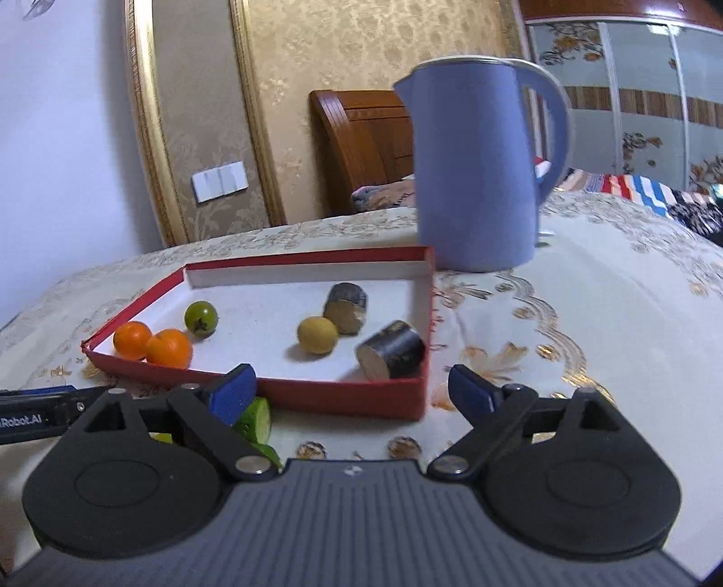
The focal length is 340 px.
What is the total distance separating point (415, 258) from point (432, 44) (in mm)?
1799

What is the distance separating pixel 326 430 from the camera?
190mm

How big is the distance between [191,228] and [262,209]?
253 mm

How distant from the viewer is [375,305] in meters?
0.309

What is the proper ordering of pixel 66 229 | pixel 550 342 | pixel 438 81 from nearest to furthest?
pixel 550 342, pixel 438 81, pixel 66 229

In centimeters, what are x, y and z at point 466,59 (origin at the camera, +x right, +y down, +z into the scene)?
(11.2, -22.6, 26.4)

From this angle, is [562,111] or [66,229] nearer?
[562,111]

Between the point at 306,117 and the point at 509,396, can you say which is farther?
the point at 306,117

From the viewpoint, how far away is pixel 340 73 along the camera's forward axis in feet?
3.908

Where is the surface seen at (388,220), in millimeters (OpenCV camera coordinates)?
(60, -115, 564)

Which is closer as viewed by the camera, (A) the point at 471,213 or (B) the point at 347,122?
(A) the point at 471,213

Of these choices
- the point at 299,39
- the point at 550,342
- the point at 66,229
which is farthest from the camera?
the point at 299,39

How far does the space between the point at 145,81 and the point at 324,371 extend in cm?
98.7

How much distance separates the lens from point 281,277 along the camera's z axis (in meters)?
0.383

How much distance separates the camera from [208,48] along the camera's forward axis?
79.9 cm

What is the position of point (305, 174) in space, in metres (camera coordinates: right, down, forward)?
(-0.176, -0.419, 1.197)

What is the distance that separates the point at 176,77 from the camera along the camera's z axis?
770 mm

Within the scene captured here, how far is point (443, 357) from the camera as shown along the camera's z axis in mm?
234

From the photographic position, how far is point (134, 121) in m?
0.741

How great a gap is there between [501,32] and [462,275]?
2.757 m

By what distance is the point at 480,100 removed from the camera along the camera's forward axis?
28.2 cm

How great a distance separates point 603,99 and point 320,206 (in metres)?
3.009

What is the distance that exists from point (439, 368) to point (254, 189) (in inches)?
38.72
